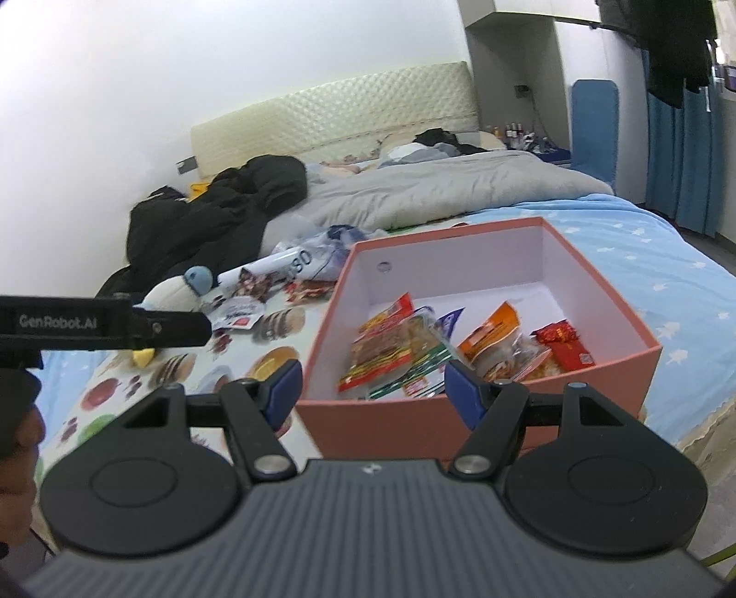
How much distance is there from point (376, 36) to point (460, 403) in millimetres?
2198

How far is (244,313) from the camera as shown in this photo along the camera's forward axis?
625mm

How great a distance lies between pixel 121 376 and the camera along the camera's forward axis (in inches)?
20.44

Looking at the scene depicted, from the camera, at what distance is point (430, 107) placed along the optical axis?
5.982 feet

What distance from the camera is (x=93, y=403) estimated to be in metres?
0.449

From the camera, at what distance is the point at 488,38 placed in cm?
160.7

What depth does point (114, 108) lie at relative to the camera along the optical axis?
159.9cm

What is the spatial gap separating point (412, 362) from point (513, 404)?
25.6 cm

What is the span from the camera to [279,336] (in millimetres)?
553

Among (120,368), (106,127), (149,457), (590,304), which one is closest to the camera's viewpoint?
(149,457)

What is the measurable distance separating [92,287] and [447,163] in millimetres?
1770

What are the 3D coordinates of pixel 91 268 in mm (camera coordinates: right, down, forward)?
(-1462, -87, 1317)

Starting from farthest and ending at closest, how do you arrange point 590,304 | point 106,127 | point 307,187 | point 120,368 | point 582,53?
1. point 106,127
2. point 582,53
3. point 307,187
4. point 120,368
5. point 590,304

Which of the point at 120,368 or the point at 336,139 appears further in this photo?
the point at 336,139

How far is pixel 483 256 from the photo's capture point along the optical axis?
51.3 cm

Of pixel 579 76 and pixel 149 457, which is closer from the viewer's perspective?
pixel 149 457

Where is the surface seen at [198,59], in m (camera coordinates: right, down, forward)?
(-1.136, -1.464, 1.626)

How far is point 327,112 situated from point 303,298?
5.204 feet

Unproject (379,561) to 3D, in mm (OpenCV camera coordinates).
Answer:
(1, 37, 35)

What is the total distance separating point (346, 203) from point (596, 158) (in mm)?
1384

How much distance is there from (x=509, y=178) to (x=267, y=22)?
1.833m

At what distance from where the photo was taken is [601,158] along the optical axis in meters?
1.341

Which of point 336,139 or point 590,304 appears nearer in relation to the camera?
point 590,304
